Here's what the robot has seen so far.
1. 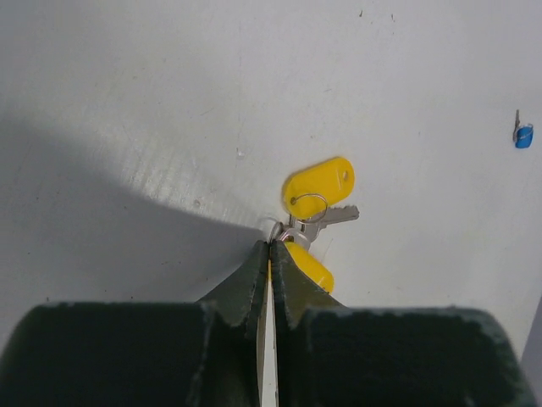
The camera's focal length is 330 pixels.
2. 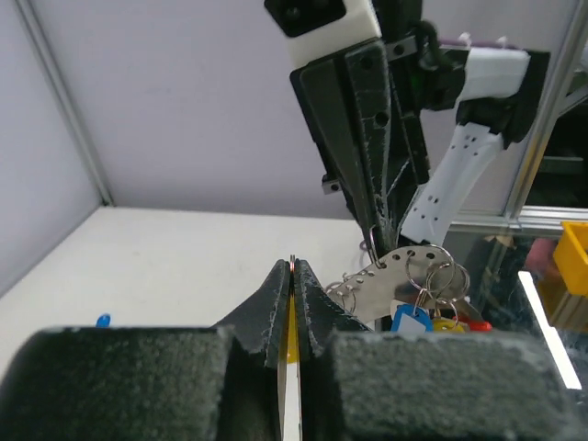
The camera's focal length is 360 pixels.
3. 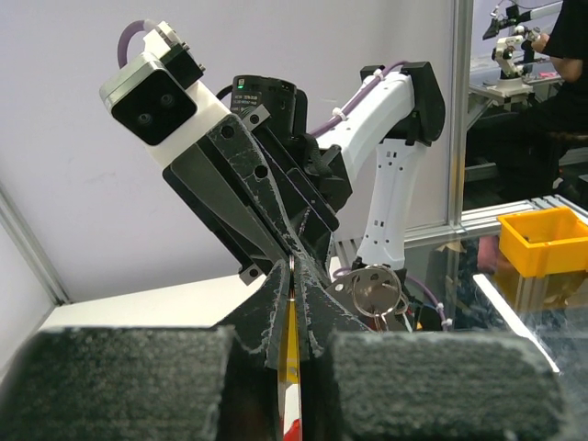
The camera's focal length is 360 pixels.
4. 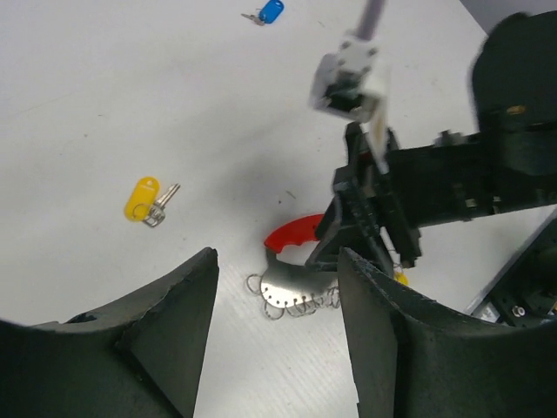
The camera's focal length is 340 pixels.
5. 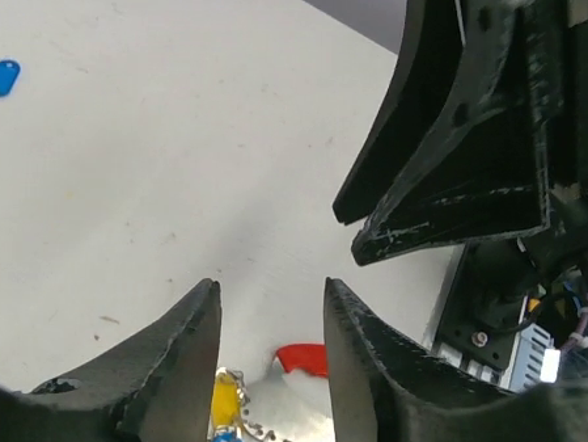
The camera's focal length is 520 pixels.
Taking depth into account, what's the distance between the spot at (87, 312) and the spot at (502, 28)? 341 mm
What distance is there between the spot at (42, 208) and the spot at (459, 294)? 381 mm
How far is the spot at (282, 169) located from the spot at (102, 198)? 174 mm
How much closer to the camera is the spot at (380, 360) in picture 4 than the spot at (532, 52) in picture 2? 364 mm
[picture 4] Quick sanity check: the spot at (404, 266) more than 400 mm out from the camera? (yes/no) no
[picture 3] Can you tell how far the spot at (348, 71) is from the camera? 702 mm
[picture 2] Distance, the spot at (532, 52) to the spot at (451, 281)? 426 mm
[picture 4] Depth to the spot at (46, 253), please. 303 mm
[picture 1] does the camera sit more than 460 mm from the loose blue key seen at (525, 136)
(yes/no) no
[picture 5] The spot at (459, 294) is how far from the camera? 491 mm
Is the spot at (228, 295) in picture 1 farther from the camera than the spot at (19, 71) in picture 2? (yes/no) no
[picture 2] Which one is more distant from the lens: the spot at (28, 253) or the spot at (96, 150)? the spot at (96, 150)
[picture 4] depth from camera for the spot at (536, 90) 144 mm
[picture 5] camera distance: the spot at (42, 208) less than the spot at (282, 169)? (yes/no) yes
